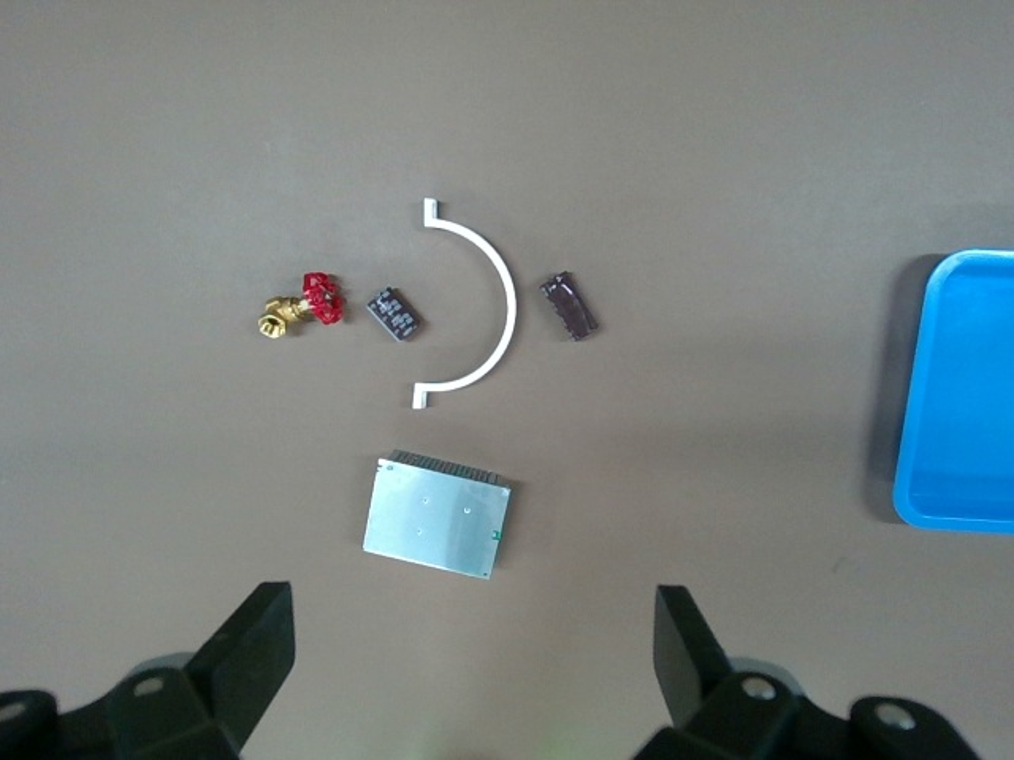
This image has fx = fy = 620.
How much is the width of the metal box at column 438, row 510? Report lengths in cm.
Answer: roughly 12.8 cm
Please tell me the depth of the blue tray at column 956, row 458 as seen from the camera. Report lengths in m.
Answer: roughly 0.601 m
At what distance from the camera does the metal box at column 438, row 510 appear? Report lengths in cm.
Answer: roughly 59.6 cm
